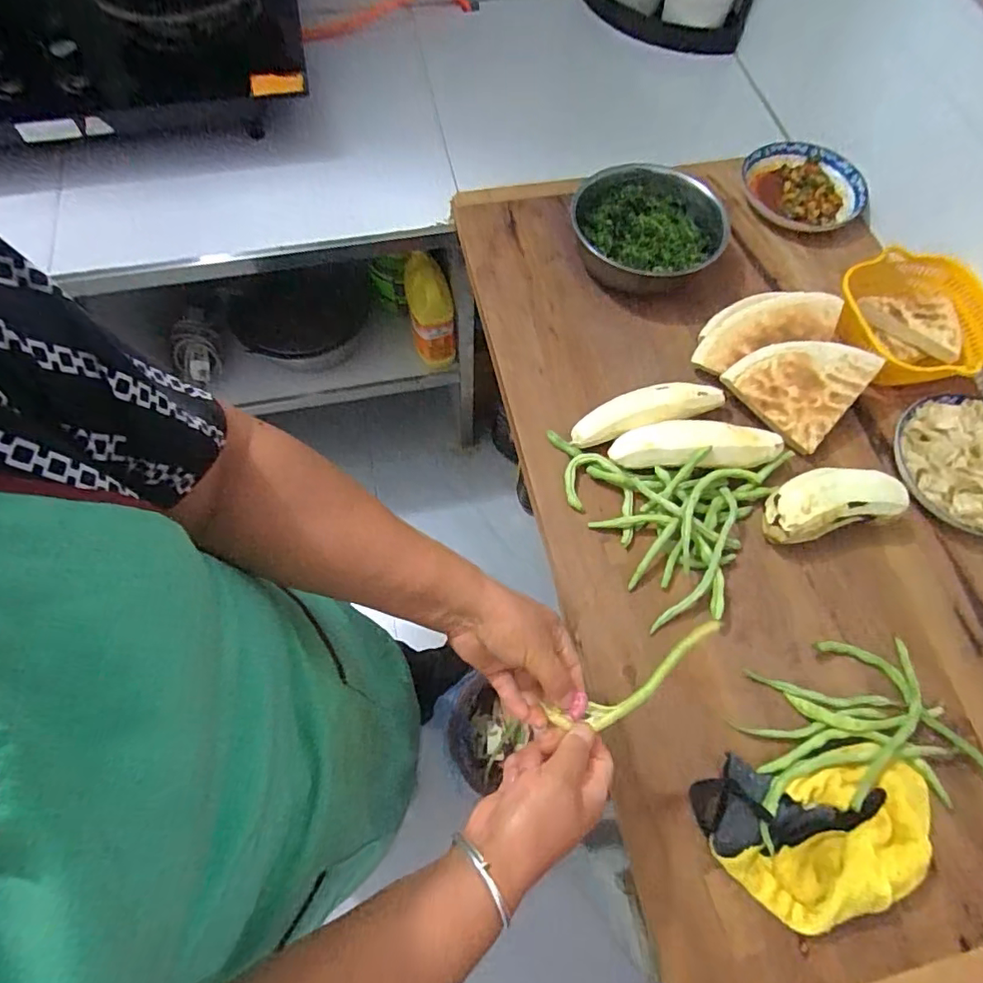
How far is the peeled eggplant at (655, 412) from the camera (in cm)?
65.7
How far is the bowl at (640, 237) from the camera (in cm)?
75.8
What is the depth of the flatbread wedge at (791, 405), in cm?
65.1
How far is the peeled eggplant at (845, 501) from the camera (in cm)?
58.8
